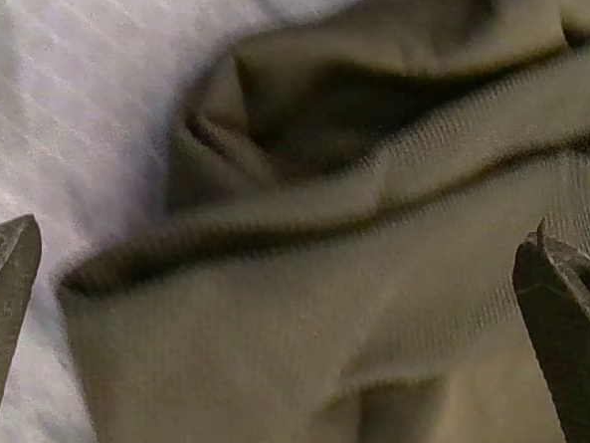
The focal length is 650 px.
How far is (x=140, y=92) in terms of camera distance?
0.496ft

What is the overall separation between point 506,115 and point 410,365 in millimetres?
73

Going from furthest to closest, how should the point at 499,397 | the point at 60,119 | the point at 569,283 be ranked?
the point at 499,397 → the point at 60,119 → the point at 569,283

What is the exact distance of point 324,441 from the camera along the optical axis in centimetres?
17.8

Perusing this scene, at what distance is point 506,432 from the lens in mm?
214

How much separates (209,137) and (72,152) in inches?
1.24

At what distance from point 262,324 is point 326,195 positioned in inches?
1.32

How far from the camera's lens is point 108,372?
125mm

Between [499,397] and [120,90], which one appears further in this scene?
[499,397]

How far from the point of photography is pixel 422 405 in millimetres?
187

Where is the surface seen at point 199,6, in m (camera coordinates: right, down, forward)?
(-0.023, -0.050, 0.156)

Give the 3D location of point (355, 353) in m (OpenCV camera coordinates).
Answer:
(0.015, 0.034, 0.170)

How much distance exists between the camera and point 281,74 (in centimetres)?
16.3

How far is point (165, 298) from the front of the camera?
0.129 meters

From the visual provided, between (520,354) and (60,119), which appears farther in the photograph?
(520,354)

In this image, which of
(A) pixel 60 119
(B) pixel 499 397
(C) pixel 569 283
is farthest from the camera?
(B) pixel 499 397

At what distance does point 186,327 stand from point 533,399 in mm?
139

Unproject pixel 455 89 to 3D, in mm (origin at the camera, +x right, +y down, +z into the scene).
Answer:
(42, -35, 184)

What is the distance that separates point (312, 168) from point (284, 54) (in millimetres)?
28

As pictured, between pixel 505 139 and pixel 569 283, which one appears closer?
pixel 569 283

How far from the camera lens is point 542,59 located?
0.638 feet

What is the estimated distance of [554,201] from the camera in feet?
0.696
